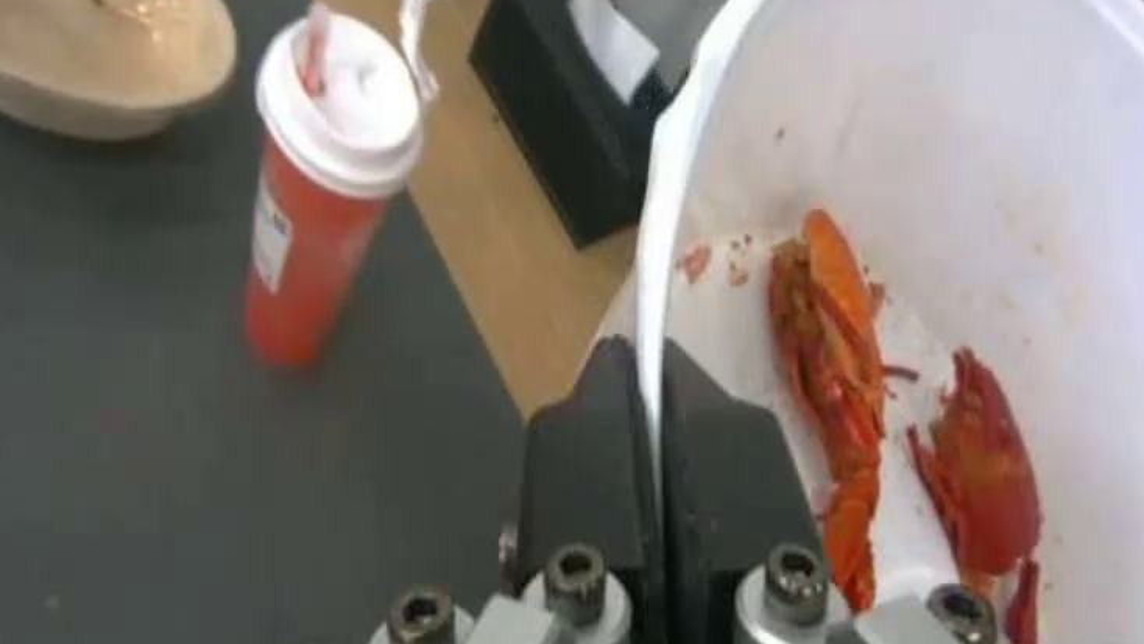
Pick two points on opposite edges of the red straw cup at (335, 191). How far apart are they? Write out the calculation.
True size ~ 7.9 cm
Endpoints: (260, 188), (394, 195)
Size in pixels = sqrt((394 - 260)**2 + (195 - 188)**2) = 134 px
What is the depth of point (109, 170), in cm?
53.5
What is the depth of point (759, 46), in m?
0.169
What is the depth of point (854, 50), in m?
0.192
